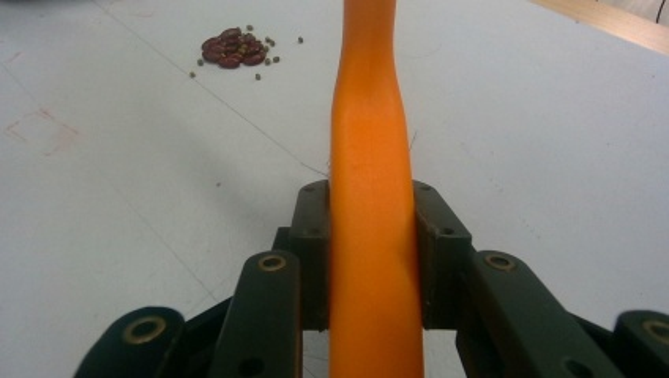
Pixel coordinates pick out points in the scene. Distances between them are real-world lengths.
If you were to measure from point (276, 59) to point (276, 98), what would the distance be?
4.3 centimetres

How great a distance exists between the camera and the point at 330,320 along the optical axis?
0.081 meters

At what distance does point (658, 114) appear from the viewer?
25.8 centimetres

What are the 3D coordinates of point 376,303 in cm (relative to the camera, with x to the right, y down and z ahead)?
(1.0, 2.6, 7.9)

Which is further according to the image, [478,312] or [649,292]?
[649,292]

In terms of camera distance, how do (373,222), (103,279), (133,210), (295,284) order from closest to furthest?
(295,284) < (373,222) < (103,279) < (133,210)

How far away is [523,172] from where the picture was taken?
22.5 centimetres

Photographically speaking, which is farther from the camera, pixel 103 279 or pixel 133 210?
pixel 133 210

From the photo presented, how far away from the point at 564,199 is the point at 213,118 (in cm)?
23.8

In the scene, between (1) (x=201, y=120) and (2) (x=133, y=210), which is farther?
(1) (x=201, y=120)

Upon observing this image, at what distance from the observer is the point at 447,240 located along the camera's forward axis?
7.5 cm

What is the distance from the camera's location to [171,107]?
24.4 cm

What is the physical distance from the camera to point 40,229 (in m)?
0.192

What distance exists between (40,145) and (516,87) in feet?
1.131

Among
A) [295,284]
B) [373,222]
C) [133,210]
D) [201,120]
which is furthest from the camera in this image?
[201,120]

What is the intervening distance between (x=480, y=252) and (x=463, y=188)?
0.152m

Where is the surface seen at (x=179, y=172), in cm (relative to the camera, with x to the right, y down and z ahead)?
(-9.7, -1.1, 21.5)

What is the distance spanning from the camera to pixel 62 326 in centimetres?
16.6

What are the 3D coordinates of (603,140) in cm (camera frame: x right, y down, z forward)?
(19.3, -3.5, 24.2)

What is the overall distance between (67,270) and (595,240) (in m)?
0.297

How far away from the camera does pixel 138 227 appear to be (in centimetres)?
19.5

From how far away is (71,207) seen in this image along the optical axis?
20.0 centimetres

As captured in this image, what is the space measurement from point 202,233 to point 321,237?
0.137 metres
